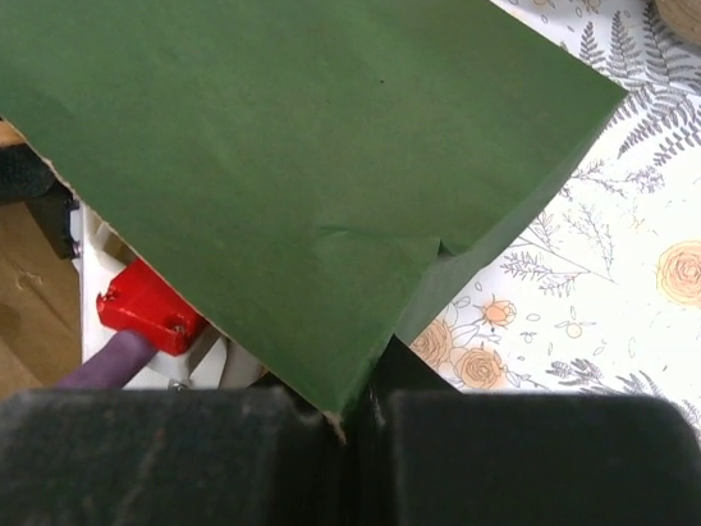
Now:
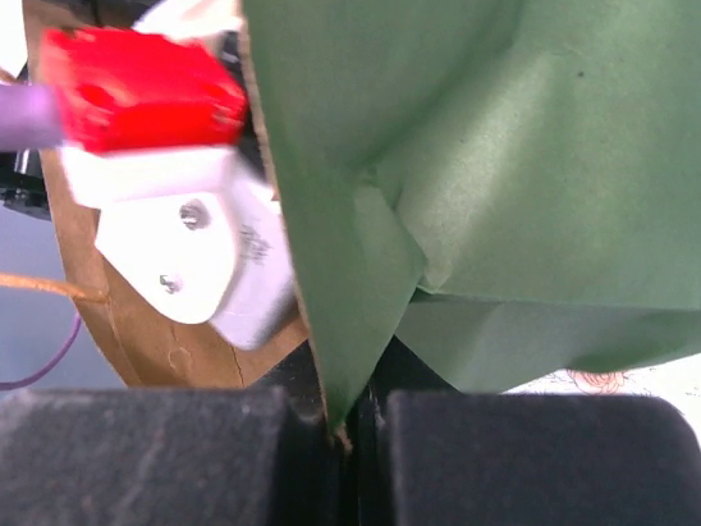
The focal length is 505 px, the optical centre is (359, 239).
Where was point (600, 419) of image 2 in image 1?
on the gripper
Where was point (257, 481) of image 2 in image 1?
on the gripper
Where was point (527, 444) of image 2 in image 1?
on the gripper
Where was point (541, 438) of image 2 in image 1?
on the gripper
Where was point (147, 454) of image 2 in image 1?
on the gripper
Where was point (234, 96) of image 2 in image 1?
moved
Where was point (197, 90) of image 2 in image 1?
moved
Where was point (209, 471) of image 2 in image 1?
on the gripper
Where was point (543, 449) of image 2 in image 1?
on the gripper
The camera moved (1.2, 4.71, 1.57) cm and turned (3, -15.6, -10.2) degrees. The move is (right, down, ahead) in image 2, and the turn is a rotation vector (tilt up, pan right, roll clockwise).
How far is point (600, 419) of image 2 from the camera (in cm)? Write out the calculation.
In image 1: it moves with the camera, so can't triangulate
Estimated depth ≈ 3.2 cm
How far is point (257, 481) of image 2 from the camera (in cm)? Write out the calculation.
In image 1: it moves with the camera, so can't triangulate
Estimated depth ≈ 3.2 cm
